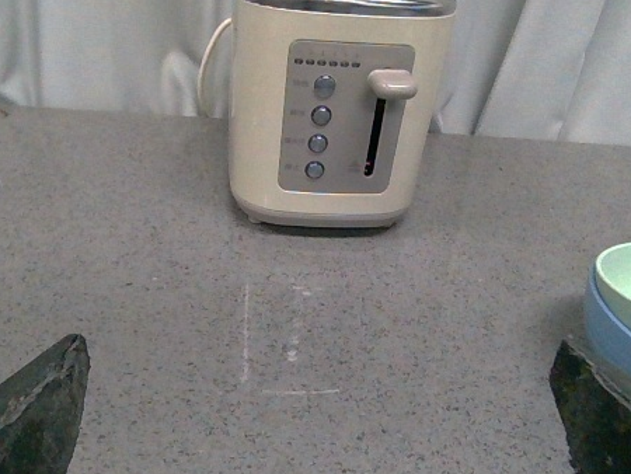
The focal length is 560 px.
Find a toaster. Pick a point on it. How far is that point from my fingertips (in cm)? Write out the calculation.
Where the fingertips would meet: pixel (319, 354), depth: about 10.2 cm
Toaster: pixel (342, 34), depth: about 37.4 cm
Forward = object depth - fingertip depth = 37.4 - 10.2 = 27.2 cm
Right of the fingertips: about 4.3 cm
Down from the fingertips: about -16.5 cm
Straight-line distance = sqrt(forward^2 + right^2 + down^2) = sqrt(27.2^2 + 4.3^2 + (-16.5)^2) = 32.1 cm
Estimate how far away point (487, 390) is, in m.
0.34
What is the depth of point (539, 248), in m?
0.48
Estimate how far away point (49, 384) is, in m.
0.08
